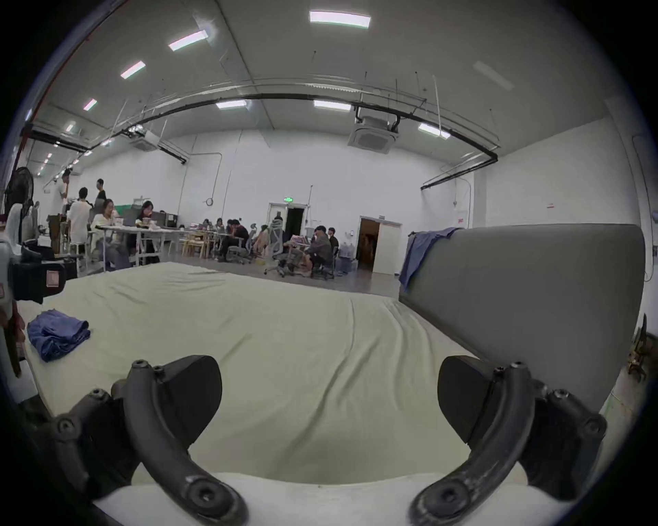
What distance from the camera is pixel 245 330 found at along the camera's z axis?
2.010 feet

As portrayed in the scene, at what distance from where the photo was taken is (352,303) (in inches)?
45.38

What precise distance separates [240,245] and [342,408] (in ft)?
16.461

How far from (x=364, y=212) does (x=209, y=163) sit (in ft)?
22.787

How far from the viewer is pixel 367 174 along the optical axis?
7068mm

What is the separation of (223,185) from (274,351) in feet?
27.384

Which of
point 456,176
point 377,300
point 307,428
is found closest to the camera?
point 307,428

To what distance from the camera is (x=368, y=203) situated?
7206 mm

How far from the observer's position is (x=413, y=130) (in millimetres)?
5405

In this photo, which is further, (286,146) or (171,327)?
(286,146)

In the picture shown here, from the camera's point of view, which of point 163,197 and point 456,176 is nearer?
point 456,176

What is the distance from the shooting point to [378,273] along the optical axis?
7421 millimetres

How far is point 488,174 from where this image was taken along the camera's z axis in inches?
218.61

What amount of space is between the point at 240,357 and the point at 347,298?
88.7cm

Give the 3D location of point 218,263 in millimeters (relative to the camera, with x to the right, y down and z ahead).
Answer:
(-2755, 17, 4384)

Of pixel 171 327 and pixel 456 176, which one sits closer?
pixel 171 327

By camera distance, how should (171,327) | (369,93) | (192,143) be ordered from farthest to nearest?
(192,143), (369,93), (171,327)

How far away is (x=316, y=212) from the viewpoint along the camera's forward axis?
7.179 metres

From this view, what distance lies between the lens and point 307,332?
0.693 metres

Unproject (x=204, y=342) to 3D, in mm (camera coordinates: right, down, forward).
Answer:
(-370, 235, 470)

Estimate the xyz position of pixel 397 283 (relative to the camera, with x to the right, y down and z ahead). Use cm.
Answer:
(212.1, 63.7, 579.0)

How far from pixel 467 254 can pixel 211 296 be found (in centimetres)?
122.0

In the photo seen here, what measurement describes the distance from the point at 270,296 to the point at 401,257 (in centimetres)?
721.0
